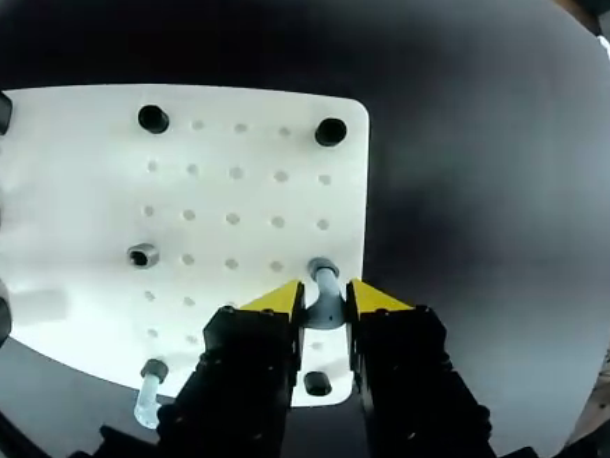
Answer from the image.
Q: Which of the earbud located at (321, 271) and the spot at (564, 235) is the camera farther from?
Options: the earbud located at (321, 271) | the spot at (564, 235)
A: the spot at (564, 235)
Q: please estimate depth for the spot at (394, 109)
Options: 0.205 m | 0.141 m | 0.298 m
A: 0.141 m
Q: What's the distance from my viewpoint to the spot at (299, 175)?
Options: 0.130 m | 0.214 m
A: 0.130 m
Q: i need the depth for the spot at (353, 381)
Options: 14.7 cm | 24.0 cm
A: 14.7 cm
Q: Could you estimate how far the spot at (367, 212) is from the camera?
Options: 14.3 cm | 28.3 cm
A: 14.3 cm
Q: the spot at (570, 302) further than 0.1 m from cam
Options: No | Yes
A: Yes
